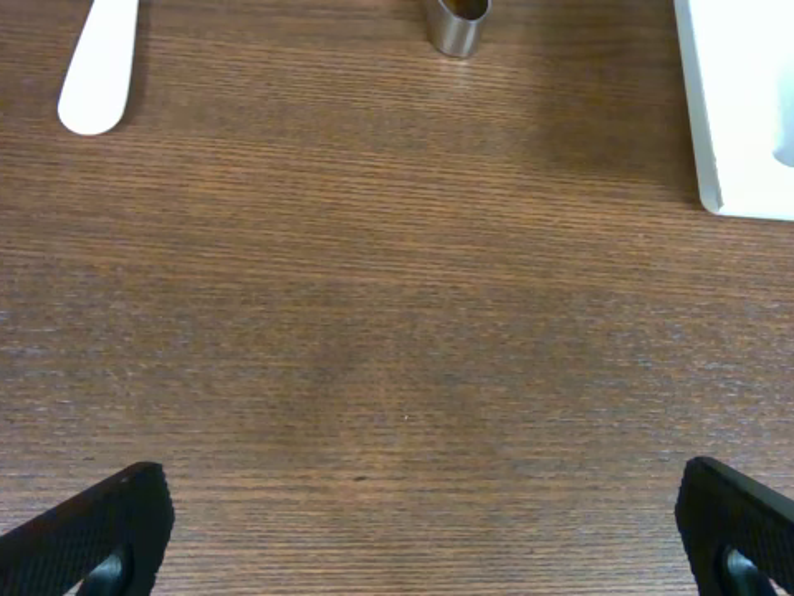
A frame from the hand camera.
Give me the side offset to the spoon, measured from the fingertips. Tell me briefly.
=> Roughly 5 inches to the left.
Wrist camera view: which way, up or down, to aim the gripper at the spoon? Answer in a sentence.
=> It has to go up to point at the spoon.
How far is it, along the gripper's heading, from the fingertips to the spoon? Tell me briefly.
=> Something like 5 inches.
